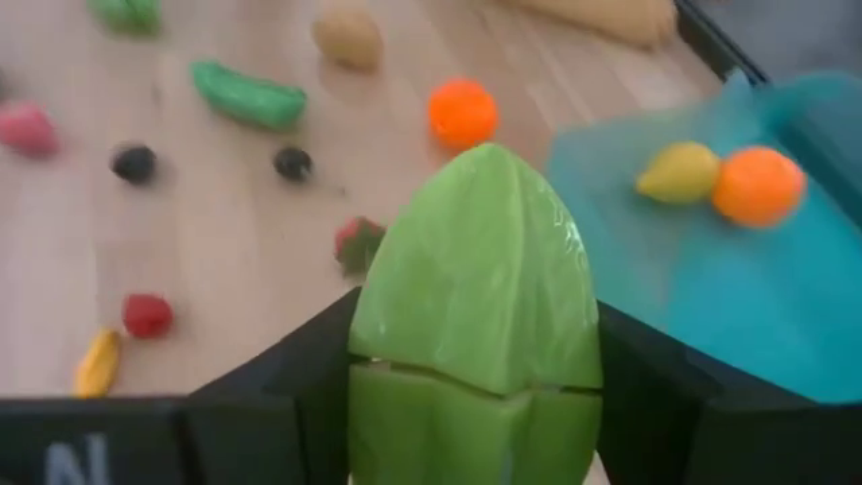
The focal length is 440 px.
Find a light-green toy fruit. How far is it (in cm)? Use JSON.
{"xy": [474, 288], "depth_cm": 7.9}
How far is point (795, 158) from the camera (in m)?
0.36
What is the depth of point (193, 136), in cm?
31.7
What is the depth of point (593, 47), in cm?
41.3
